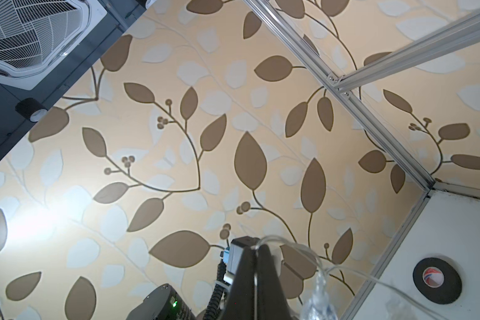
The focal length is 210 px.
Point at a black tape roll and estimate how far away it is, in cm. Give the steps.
Location: (440, 291)
Opposite edges: (423, 295), (452, 266)
Span in the image = √((452 - 423)² + (295 - 266)²) = 41 px
Physical span ≈ 8.9 cm
Distance = focal length × physical span / span in the image = 210 × 8.9 / 41 = 45.6 cm
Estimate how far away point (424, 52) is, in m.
0.370
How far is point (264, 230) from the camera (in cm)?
61.6
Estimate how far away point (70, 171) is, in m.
0.538
